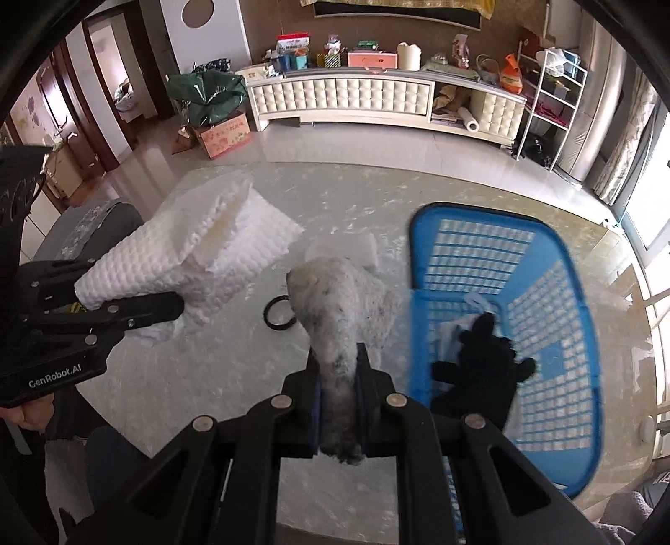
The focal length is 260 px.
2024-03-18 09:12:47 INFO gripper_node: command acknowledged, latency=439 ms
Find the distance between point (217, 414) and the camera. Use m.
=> 0.26
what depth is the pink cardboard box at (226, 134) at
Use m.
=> 1.33
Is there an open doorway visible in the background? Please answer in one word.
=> Yes
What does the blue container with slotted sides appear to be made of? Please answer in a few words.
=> Blue plastic
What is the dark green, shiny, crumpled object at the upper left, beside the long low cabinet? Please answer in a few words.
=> A plastic bag
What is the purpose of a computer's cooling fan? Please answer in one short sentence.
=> A cooling fan moves air through the computer to prevent its components from overheating.
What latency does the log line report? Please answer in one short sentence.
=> The log line reports a latency of 439 ms.
